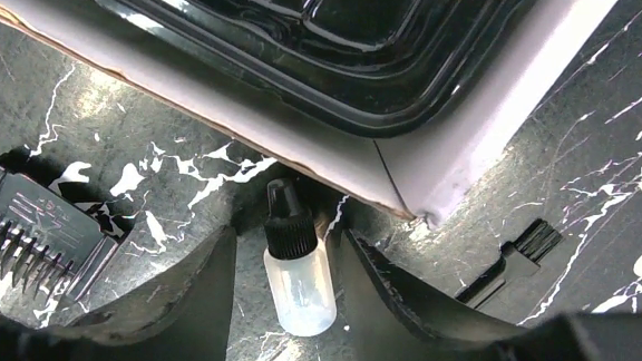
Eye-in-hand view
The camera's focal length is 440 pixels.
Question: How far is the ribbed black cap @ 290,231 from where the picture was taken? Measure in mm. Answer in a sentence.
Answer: The camera sees the ribbed black cap @ 290,231 at a depth of 136 mm.

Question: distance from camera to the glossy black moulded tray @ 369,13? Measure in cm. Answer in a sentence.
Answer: From the lens, the glossy black moulded tray @ 369,13 is about 11.9 cm away.

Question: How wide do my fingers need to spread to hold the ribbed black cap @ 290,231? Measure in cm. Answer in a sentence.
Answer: Edge to edge, the ribbed black cap @ 290,231 spans 1.4 cm.

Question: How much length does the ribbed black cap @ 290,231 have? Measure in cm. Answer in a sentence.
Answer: Along its longest axis, the ribbed black cap @ 290,231 measures 2.5 cm.

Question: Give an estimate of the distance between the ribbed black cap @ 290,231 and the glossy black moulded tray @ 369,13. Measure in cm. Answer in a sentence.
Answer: The straight-line distance between the ribbed black cap @ 290,231 and the glossy black moulded tray @ 369,13 is 6.7 cm.

